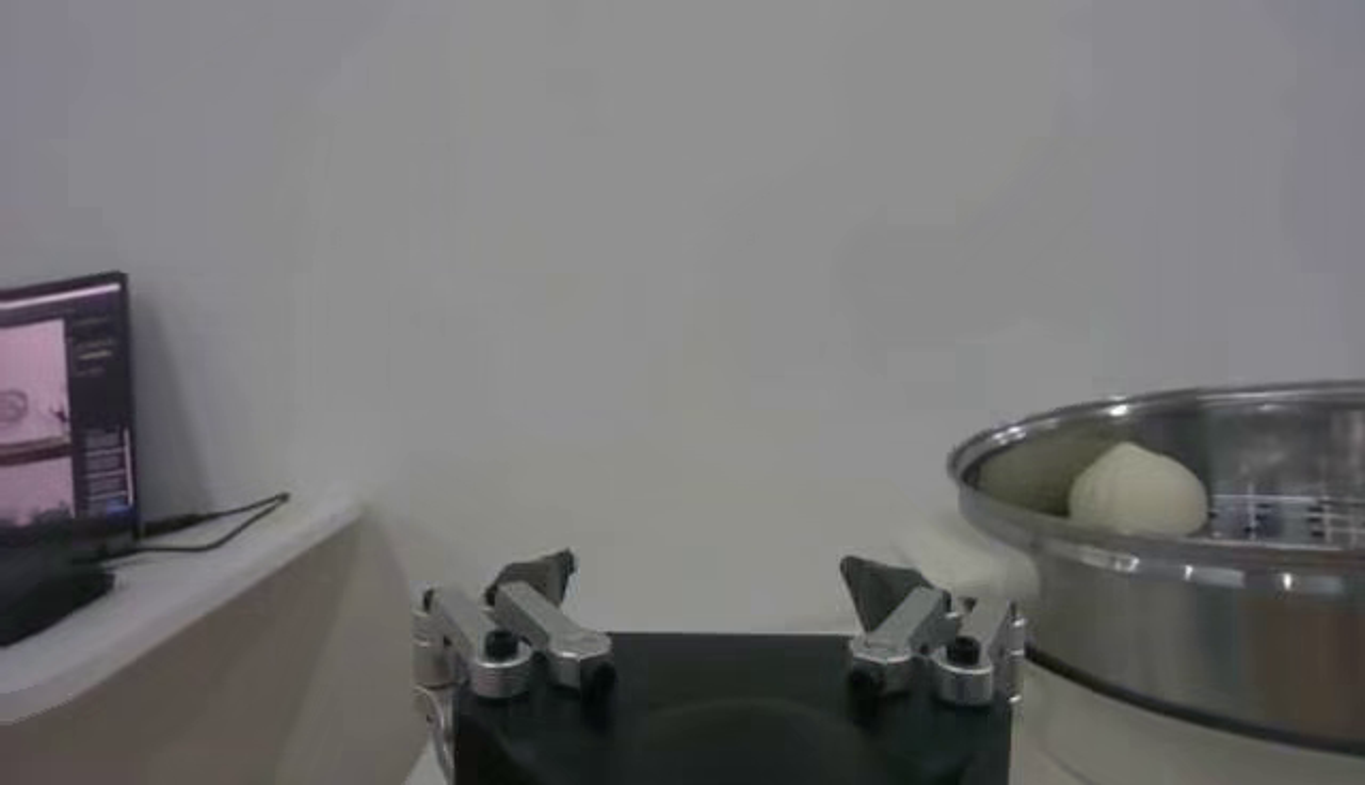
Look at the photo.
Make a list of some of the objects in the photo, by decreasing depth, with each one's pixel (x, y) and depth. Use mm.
1. black computer monitor: [67, 404]; 649 mm
2. white steamed bun: [1131, 487]; 427 mm
3. metal steamer pot: [1253, 623]; 239 mm

